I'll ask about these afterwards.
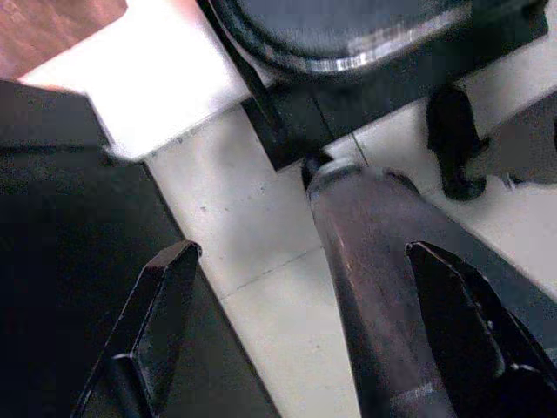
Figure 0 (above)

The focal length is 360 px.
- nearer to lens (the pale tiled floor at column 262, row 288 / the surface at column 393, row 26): surface at column 393, row 26
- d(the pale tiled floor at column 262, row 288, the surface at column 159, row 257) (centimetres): 59.0
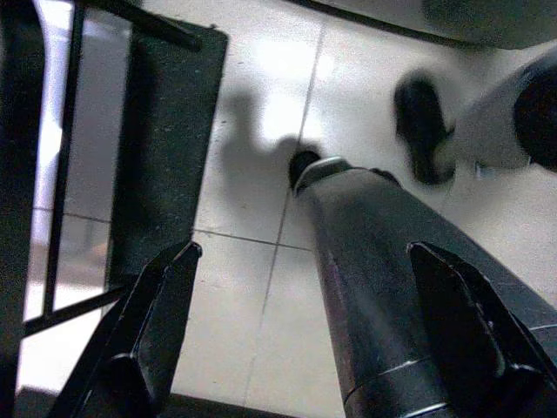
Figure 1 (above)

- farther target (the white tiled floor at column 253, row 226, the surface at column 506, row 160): white tiled floor at column 253, row 226
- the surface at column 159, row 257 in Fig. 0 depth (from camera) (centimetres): 9.4
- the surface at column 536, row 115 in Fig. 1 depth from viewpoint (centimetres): 27.4
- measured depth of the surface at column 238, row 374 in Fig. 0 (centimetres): 61.8
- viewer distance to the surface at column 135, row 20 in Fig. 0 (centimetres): 58.0
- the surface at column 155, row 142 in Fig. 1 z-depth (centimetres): 59.7
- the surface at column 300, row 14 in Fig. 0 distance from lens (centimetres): 21.9
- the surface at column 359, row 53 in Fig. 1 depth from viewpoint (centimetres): 57.6
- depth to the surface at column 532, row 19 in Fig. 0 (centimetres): 53.1
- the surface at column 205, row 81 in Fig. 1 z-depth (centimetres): 58.0
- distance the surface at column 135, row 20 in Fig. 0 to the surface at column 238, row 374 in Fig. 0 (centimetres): 62.5
